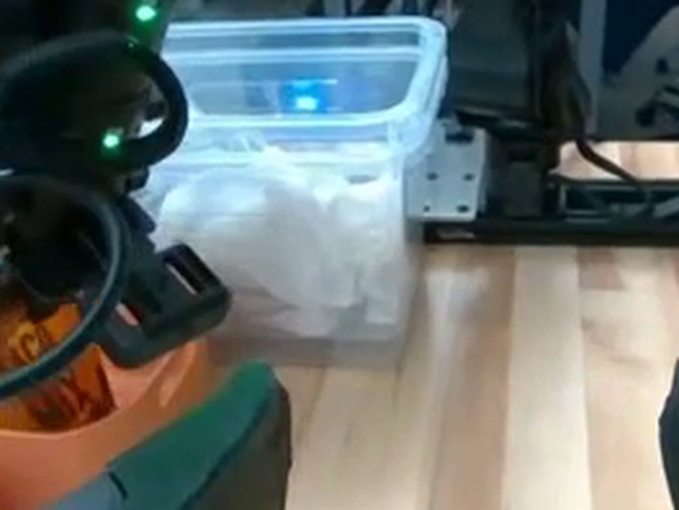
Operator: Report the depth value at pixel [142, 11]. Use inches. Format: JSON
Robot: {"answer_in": 11.4}
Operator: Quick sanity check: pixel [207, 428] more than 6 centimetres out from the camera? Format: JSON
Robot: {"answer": true}
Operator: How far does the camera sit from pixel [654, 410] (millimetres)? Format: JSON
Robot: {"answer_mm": 455}
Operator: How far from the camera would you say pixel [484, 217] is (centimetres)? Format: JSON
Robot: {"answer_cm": 63.2}
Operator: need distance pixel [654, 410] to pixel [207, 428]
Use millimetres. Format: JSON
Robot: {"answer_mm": 422}
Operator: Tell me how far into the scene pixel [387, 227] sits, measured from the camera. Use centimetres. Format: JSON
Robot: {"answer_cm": 46.8}
